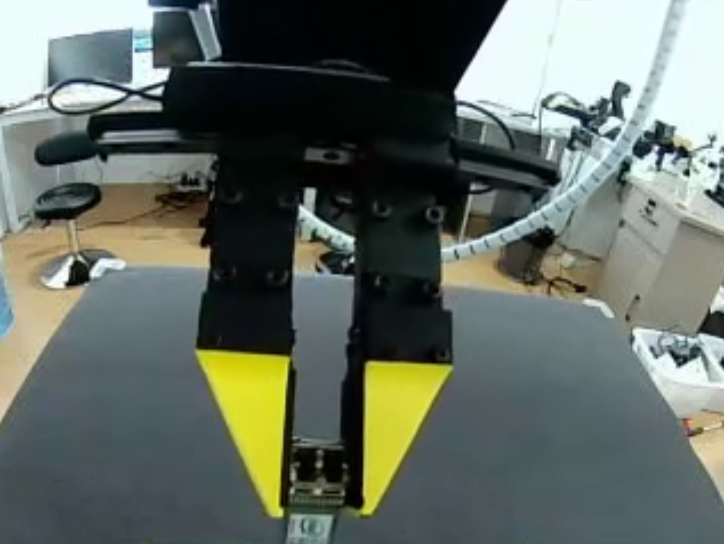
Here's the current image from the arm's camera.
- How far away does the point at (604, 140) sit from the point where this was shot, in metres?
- 1.992 m
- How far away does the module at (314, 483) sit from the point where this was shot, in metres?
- 0.114 m
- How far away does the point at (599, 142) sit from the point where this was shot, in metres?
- 2.037 m
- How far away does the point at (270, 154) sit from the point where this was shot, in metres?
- 0.127 m
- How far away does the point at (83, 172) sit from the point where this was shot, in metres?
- 2.670 m
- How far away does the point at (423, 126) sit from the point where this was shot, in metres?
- 0.134 m
